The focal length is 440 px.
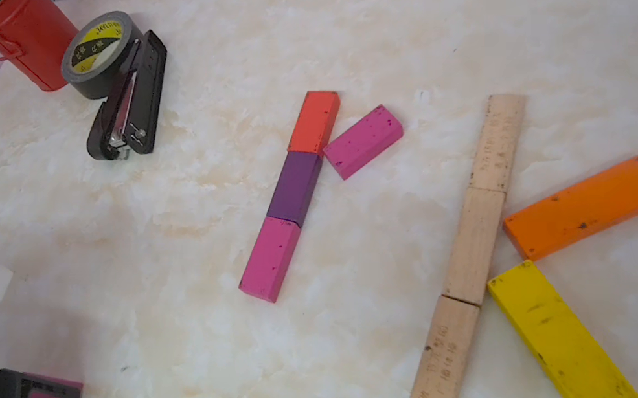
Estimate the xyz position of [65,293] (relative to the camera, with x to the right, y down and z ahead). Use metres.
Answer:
(-0.249, 0.087, 0.400)

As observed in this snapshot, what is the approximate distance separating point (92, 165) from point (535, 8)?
45.7cm

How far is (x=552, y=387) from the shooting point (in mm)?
265

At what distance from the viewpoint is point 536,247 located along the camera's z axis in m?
0.290

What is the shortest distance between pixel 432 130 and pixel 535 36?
10.9 cm

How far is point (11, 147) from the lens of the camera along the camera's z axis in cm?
53.6

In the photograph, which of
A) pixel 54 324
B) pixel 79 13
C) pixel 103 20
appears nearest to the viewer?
pixel 54 324

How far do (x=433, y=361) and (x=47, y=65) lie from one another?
1.827 feet

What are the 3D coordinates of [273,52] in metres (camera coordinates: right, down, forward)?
(-0.050, -0.143, 0.464)

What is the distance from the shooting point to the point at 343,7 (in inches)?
18.17

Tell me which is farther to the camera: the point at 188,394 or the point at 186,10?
the point at 186,10

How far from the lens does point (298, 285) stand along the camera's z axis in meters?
0.338

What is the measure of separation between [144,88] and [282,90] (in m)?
0.161

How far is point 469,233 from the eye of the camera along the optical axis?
0.997 feet

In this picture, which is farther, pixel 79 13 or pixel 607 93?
pixel 79 13

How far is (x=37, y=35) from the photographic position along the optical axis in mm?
510

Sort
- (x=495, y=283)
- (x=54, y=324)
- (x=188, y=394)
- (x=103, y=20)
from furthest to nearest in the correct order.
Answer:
(x=103, y=20) → (x=54, y=324) → (x=188, y=394) → (x=495, y=283)

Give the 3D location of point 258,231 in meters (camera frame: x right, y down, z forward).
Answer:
(-0.054, 0.027, 0.371)

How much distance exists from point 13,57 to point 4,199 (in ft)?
0.548

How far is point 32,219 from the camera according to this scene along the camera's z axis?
46.2 cm

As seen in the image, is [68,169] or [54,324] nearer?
[54,324]

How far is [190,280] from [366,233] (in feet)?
0.510

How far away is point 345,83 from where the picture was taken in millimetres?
416
